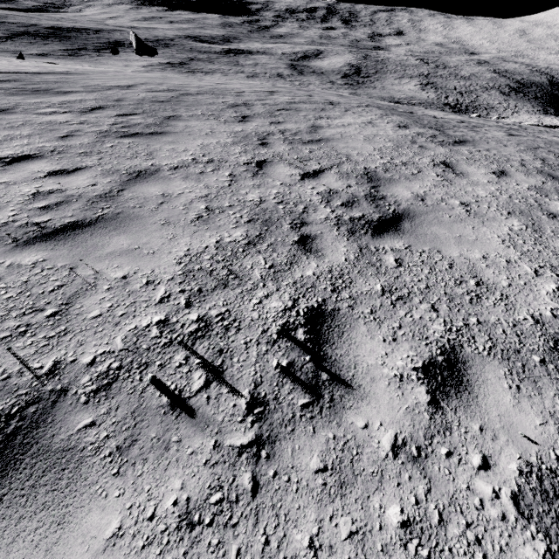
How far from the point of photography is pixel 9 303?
240 cm

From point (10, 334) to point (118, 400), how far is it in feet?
3.71

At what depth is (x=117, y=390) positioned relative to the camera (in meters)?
1.90

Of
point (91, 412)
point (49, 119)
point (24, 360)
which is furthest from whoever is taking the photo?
point (49, 119)

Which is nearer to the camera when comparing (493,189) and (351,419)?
(351,419)

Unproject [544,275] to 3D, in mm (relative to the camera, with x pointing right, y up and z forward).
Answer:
(3053, 45, 3219)

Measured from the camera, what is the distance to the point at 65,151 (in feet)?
17.0

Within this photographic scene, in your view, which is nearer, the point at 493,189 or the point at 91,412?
the point at 91,412

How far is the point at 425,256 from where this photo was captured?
3400mm

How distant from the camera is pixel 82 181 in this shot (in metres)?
4.30

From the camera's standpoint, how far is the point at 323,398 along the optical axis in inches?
76.7

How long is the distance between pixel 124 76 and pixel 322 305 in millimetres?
17031

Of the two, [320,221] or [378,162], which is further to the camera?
[378,162]

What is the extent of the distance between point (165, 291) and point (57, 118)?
7.20 m

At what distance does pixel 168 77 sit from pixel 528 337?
19185mm

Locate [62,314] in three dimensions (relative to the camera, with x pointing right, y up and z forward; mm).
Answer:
(-1829, -291, 2355)

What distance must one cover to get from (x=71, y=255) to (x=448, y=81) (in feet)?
327

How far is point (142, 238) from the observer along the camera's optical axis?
3.27 metres

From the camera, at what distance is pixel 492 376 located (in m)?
2.18

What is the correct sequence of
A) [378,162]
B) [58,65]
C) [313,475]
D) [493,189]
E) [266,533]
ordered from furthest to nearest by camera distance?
1. [58,65]
2. [378,162]
3. [493,189]
4. [313,475]
5. [266,533]

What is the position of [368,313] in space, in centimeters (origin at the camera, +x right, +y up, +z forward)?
(83, -31, 261)

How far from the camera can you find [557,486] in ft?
5.35

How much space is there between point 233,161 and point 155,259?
3.30 meters
